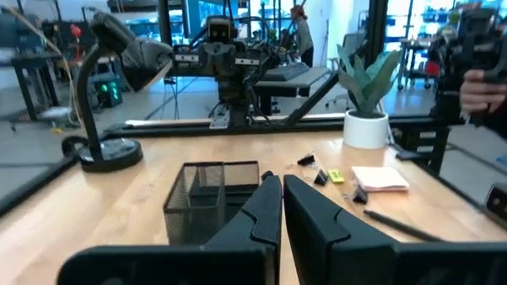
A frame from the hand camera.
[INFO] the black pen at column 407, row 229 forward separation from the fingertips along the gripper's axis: 19.4 cm
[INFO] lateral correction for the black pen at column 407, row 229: Right
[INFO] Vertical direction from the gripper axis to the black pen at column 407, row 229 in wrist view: Down
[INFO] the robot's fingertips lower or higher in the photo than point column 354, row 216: Higher
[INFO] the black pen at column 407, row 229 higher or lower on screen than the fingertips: Lower
